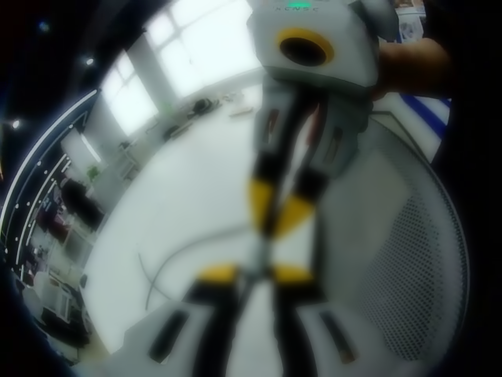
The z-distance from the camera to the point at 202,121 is 1229 mm.
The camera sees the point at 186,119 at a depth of 1614 mm.
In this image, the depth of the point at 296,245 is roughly 319 mm.
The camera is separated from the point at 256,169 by 125 mm.
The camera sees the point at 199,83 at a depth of 2147 mm.
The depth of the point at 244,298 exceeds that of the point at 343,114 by 22 mm.
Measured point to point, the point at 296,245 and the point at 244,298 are 233 mm apart.
